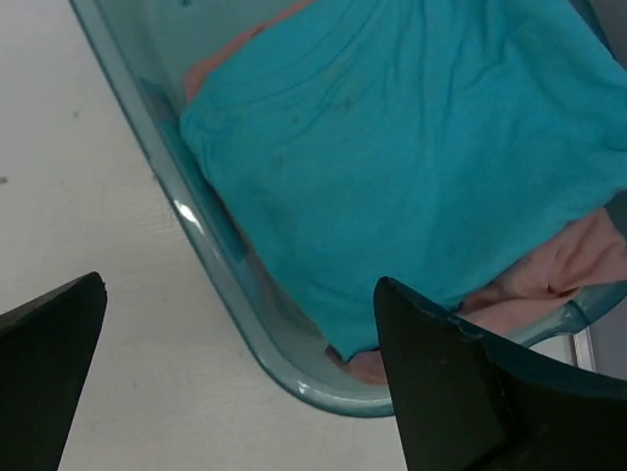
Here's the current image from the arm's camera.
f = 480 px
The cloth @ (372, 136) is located 0.198 meters from the end effector's fingertips.
